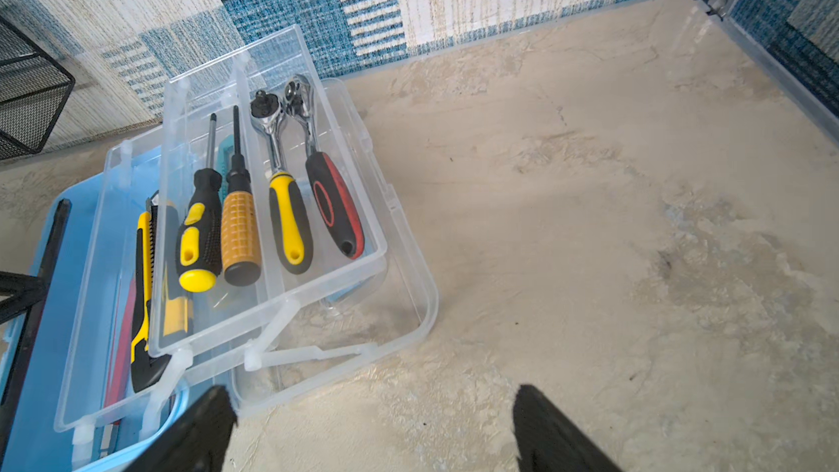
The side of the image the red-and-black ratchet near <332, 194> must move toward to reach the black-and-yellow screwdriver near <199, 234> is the left.
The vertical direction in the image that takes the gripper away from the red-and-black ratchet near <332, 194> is down.
